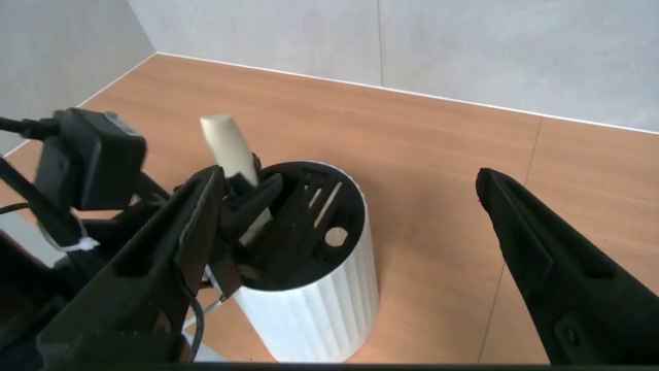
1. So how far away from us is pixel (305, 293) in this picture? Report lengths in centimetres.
approximately 27.6 centimetres
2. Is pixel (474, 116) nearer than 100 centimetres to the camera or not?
yes
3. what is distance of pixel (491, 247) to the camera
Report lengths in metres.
approximately 0.492 metres
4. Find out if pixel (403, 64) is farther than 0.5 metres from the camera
yes
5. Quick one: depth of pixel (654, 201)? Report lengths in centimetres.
approximately 50.3 centimetres
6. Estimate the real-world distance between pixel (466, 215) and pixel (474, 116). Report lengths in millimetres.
approximately 248 millimetres
